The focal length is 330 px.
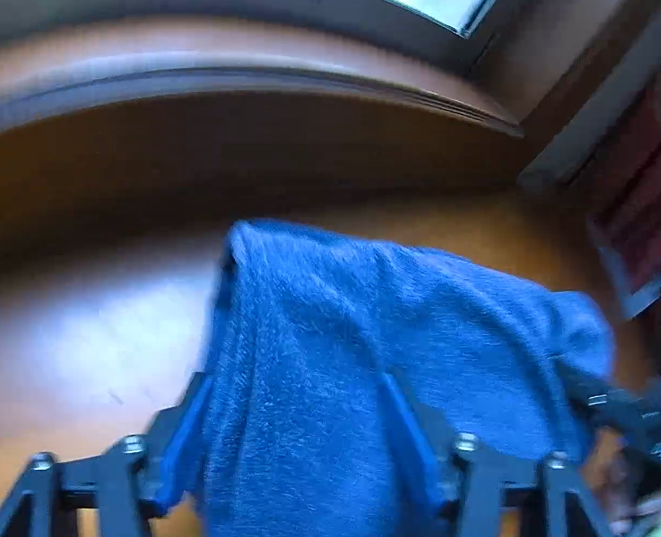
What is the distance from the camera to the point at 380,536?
0.278ft

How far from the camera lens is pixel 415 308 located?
0.133 metres

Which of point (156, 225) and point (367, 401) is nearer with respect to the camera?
point (367, 401)

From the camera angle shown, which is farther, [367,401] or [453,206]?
[453,206]

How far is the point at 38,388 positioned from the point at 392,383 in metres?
0.149

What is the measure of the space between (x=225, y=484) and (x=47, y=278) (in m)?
0.131

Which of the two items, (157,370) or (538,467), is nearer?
(538,467)

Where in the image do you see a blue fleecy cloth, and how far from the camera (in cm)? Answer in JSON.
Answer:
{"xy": [335, 351], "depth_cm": 11.4}

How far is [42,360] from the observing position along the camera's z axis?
0.341 feet

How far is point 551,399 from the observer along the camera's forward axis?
0.129 m

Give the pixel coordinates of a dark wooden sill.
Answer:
(254, 75)

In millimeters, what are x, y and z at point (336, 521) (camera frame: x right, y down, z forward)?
(4, 79, 83)

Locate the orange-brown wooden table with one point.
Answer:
(10, 351)

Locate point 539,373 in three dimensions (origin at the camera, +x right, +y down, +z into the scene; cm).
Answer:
(10.3, 4.8, 13.4)

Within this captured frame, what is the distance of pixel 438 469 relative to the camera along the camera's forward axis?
0.070m

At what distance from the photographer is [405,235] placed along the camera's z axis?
24.4cm

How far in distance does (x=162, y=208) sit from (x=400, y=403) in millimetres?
156

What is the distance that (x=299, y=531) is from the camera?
0.078 meters

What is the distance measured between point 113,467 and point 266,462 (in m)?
0.047

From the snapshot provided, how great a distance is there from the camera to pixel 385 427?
0.104 metres
